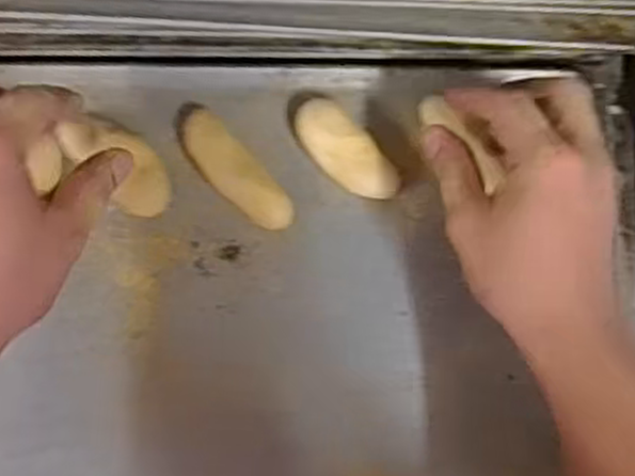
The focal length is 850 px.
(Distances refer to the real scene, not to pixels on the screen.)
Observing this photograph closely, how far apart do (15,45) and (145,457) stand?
0.818ft

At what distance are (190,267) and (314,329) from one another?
83 millimetres

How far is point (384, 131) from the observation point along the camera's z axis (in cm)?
52.5

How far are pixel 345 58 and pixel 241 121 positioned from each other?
7.5cm

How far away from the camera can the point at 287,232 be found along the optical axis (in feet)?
1.70

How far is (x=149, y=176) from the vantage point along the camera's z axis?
1.646 ft

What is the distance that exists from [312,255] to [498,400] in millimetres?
142

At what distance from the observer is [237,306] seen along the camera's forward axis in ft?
1.67

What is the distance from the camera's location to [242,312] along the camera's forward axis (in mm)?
510

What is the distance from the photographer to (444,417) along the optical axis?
505 millimetres

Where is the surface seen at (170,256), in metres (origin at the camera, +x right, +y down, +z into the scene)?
(-0.088, 0.011, 0.506)

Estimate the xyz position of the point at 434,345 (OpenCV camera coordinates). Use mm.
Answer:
(71, 65, 512)

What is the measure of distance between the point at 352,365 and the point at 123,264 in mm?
150

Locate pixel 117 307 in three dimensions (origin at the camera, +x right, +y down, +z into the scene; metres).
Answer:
(-0.118, 0.041, 0.499)

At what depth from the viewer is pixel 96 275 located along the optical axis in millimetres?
499

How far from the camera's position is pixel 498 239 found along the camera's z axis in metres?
0.42

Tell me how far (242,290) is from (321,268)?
5.0 centimetres

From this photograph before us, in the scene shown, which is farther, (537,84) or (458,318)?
(458,318)

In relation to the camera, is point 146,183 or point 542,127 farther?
point 146,183

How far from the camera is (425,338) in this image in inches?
20.19
